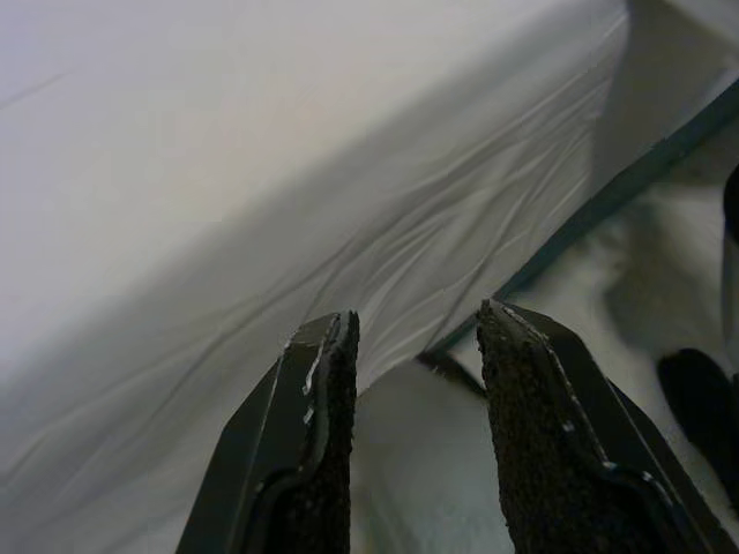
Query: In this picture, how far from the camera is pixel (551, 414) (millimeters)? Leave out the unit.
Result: 67
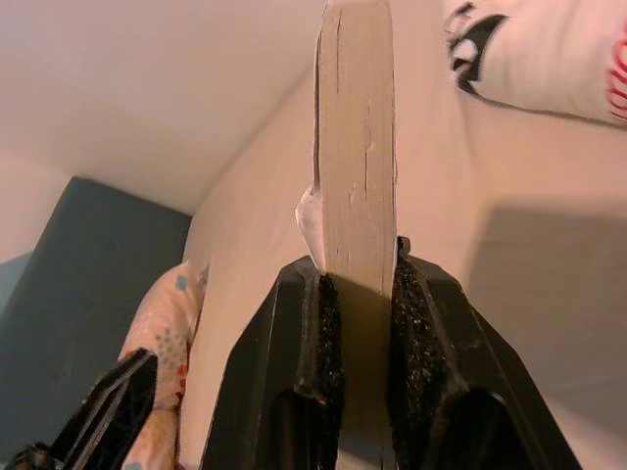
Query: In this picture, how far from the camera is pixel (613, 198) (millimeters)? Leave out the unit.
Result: 286
